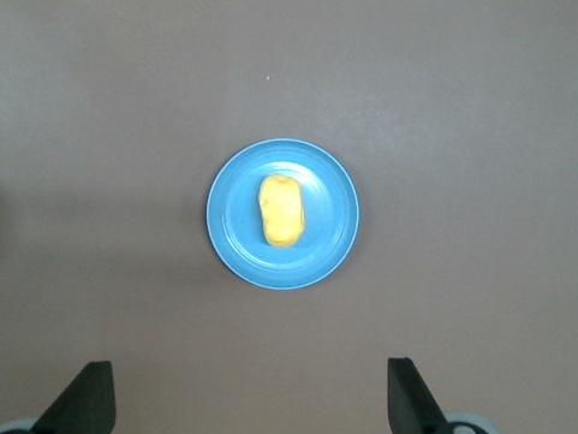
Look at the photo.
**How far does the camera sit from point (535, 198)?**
63.3 cm

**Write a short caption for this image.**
A yellow, oblong lump rests on a round blue plate, seen from above.

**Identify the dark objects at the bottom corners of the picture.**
They look like the black fingers of a gripper.

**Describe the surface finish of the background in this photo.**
It is a plain, smooth grey-brown surface with soft shadows and a slight sheen.

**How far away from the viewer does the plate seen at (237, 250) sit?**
62.0 cm

